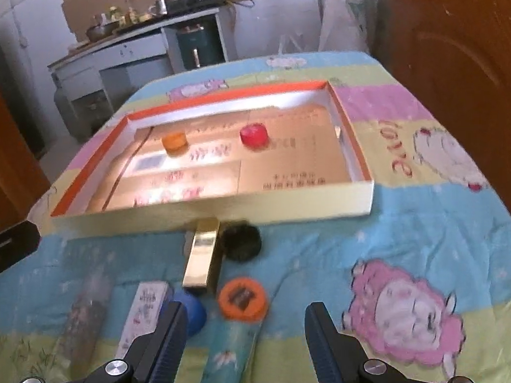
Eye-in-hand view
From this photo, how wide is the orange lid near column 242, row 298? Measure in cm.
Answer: Somewhere near 3.1 cm.
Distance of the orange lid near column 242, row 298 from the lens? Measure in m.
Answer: The depth is 0.183 m.
